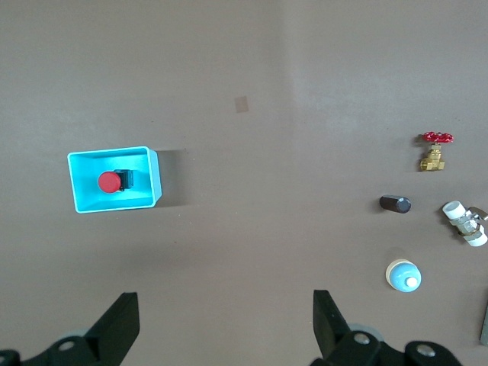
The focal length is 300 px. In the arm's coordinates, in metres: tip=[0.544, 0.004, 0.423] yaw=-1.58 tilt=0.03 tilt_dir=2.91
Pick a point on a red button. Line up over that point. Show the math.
Red button: pixel (109, 181)
Going straight down, the gripper lands at: (243, 191)
Gap right in the image ≈ -0.230 m
Gap up in the image ≈ 0.034 m
Image right, in the arm's axes = (cos(yaw), sin(yaw)) = (cos(-1.58), sin(-1.58)) = (-0.009, -1.000)
Image up, in the arm's axes = (-sin(yaw), cos(yaw)) = (1.000, -0.009)
Move = gap right × image right + gap up × image up = -0.230 × (-0.009, -1.000) + 0.034 × (1.000, -0.009) = (0.036, 0.230) m
New position = tip + move = (0.544, 0.004) + (0.036, 0.230) = (0.580, 0.234) m
Distance to move = √(0.036² + 0.230²) = 0.233 m
Lined up to begin with (within 0.02 m)? 0.233 ≥ 0.02, so no
